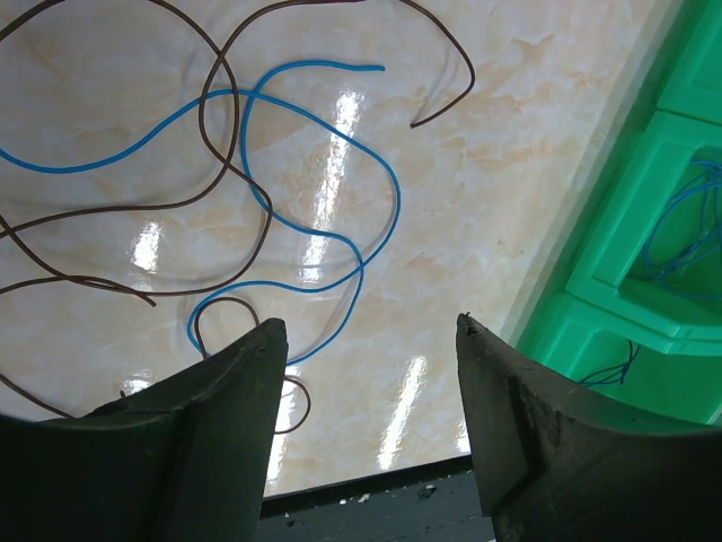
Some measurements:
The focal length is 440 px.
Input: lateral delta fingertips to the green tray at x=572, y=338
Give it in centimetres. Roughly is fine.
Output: right by 14 centimetres
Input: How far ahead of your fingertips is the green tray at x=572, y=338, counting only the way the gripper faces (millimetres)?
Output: about 74 millimetres
